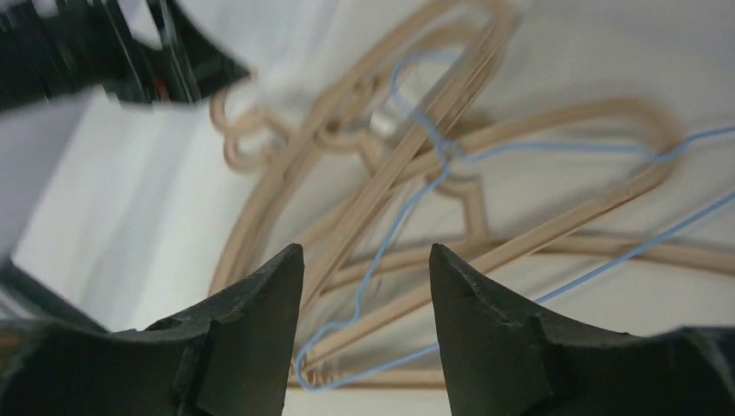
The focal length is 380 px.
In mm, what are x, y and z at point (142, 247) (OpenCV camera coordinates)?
(-276, 47, 448)

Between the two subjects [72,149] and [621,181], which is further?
[72,149]

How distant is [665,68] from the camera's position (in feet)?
0.965

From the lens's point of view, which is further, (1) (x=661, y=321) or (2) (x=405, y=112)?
(2) (x=405, y=112)

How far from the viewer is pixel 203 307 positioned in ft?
0.281

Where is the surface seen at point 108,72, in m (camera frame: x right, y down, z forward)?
(-0.202, -0.105, 0.284)

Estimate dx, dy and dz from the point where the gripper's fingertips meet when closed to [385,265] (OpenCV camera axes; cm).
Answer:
(1.4, 3.4, 17.9)

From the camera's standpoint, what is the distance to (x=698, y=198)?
0.265 metres

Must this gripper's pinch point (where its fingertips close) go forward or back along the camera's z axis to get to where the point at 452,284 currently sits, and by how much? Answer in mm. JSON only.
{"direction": "back", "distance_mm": 40}

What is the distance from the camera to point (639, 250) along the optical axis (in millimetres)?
267

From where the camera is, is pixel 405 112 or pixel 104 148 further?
pixel 104 148

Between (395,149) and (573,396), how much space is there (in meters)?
0.287

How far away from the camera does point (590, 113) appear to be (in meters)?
0.303

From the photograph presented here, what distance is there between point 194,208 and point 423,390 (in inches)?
12.51

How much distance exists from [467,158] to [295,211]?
0.177 m

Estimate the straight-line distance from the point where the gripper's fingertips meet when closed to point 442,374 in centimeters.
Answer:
19.0

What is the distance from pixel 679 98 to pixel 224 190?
432mm

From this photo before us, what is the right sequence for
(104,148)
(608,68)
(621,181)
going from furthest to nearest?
1. (104,148)
2. (608,68)
3. (621,181)

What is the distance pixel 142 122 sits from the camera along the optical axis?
506mm

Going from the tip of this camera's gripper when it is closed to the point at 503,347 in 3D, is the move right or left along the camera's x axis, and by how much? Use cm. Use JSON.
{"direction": "right", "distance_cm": 2.6}

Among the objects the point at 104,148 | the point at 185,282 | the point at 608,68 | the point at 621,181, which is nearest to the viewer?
the point at 621,181

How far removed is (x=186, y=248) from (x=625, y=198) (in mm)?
429

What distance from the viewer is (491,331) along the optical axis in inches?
2.99

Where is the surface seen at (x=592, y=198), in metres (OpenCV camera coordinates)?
(0.172, -0.008, 0.288)

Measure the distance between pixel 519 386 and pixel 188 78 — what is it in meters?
0.323

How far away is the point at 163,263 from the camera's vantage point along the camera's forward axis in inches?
16.93

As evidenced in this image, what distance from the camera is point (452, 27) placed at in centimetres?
34.5
